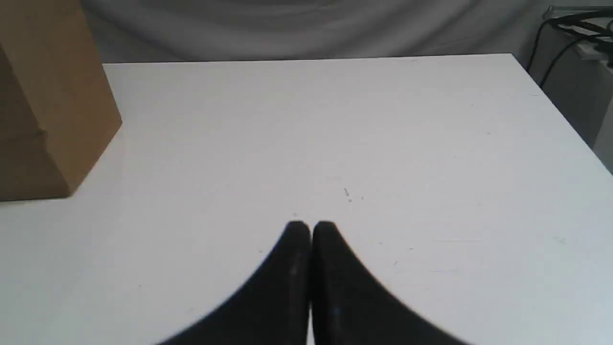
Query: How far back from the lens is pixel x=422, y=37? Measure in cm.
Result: 110.2
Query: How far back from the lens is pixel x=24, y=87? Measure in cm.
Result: 34.7
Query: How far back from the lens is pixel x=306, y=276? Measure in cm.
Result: 9.1
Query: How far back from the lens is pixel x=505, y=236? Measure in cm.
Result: 33.3
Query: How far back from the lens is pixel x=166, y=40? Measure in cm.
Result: 109.5
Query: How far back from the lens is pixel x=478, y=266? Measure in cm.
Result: 31.1
